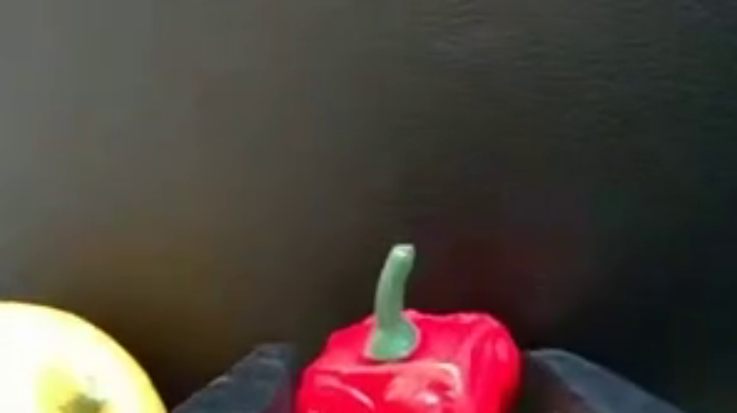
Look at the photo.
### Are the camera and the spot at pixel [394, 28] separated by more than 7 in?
no

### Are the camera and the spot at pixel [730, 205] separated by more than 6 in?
no

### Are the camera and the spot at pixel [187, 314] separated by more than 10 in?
no

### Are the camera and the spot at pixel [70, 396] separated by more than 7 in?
no

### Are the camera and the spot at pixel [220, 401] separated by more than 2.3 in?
yes

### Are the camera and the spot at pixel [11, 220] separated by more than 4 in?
yes

